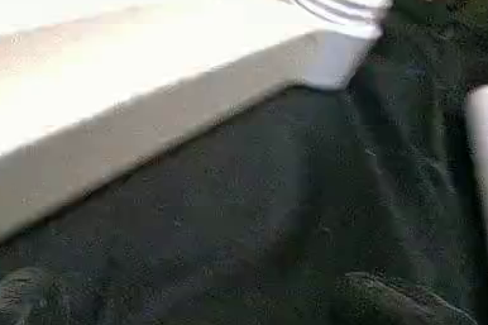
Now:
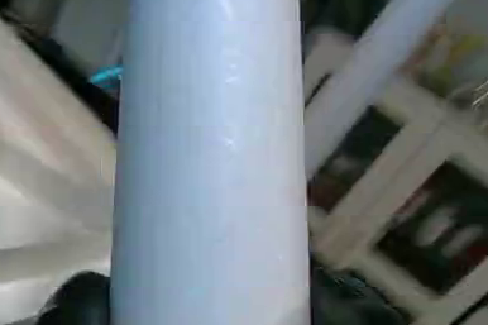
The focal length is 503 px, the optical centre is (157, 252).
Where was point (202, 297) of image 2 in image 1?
out of view
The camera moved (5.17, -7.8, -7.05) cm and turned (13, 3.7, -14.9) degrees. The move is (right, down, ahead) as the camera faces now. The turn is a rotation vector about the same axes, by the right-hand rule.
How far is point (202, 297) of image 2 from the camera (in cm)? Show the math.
In image 1: out of view, so can't triangulate
Depth ≈ 8.2 cm
